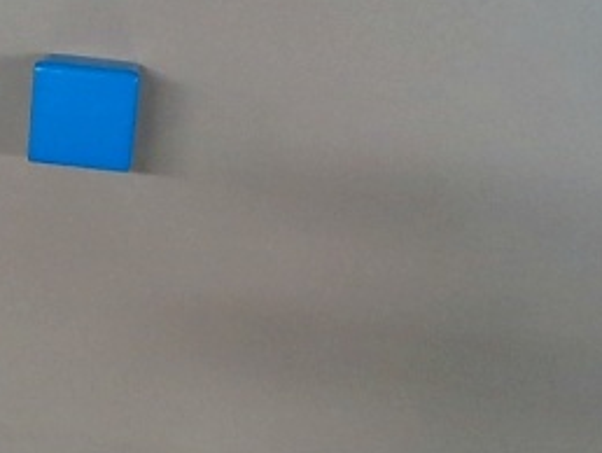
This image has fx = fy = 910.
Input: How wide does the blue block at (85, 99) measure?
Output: 5.0 cm
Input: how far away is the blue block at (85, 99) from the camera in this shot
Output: 43.4 cm
